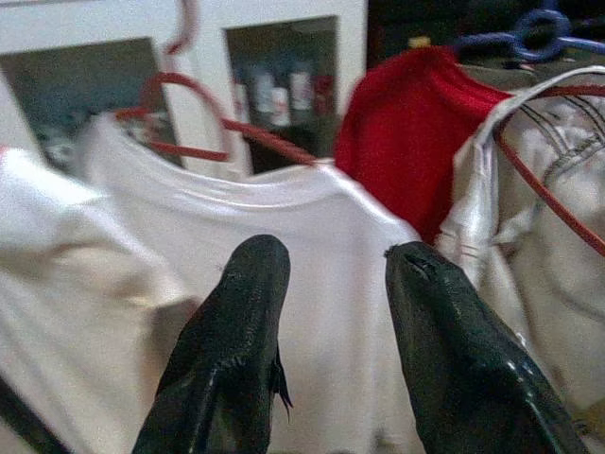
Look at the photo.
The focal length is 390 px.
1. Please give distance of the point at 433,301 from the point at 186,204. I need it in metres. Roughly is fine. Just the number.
0.30
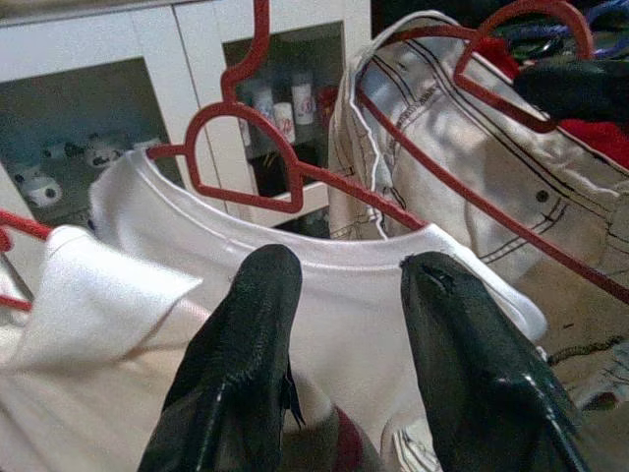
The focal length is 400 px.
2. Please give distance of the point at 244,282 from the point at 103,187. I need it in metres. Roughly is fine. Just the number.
0.20
